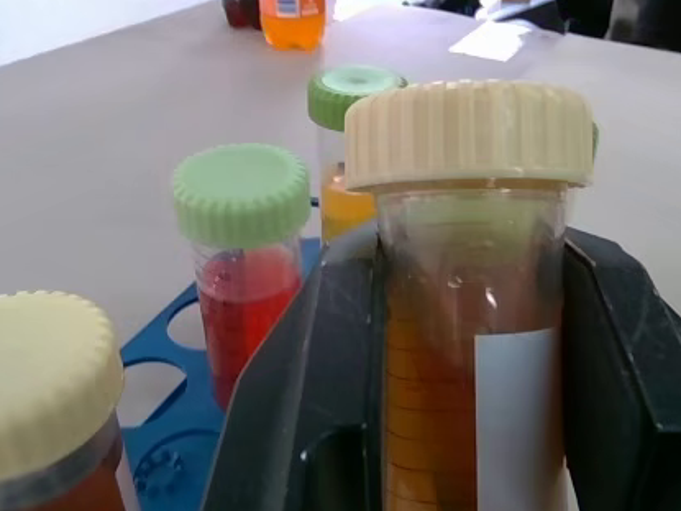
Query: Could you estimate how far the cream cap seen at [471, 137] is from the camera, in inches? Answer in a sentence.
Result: Relative to the camera, the cream cap seen at [471, 137] sits at a depth of 2.8 in.
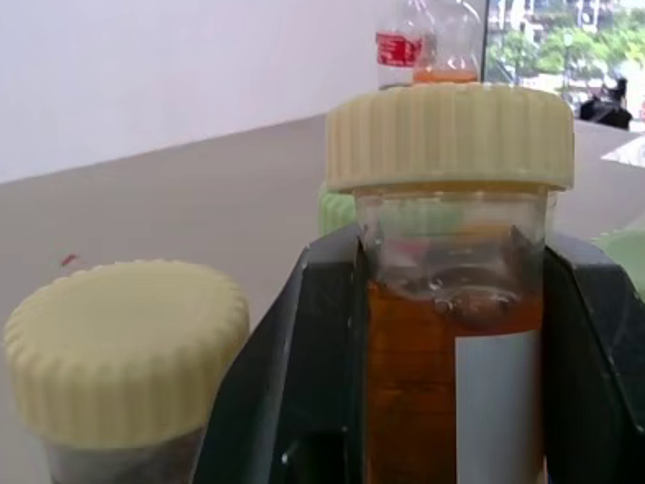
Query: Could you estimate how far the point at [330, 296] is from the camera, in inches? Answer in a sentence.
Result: Relative to the camera, the point at [330, 296] sits at a depth of 3.1 in.
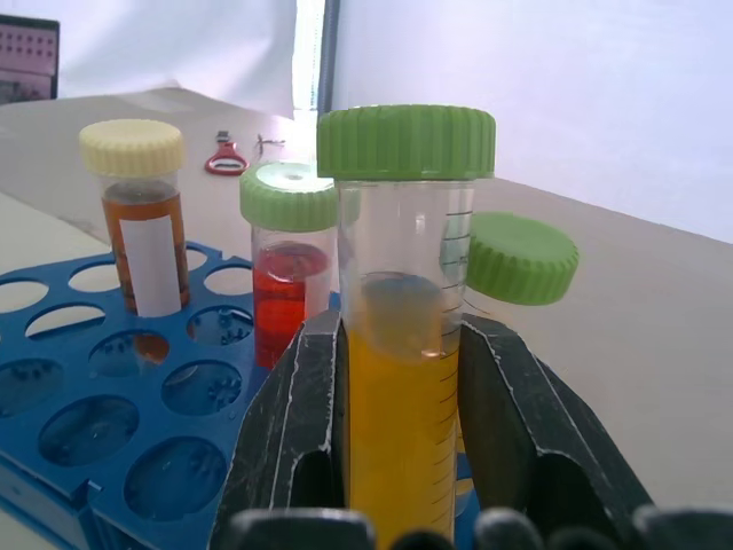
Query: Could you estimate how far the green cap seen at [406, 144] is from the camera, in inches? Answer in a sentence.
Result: Relative to the camera, the green cap seen at [406, 144] sits at a depth of 2.8 in.
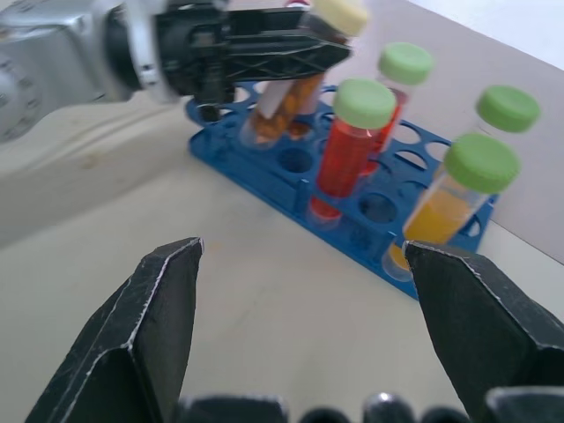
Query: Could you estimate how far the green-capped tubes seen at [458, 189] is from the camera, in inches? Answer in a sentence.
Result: Relative to the camera, the green-capped tubes seen at [458, 189] sits at a depth of 7.3 in.
